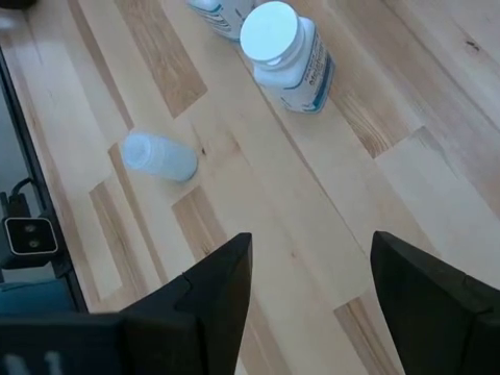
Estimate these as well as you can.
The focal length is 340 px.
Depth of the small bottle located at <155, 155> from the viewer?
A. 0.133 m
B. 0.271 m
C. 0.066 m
B
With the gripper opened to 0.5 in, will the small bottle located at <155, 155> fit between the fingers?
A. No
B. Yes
A
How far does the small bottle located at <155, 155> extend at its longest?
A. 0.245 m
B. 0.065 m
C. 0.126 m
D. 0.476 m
B
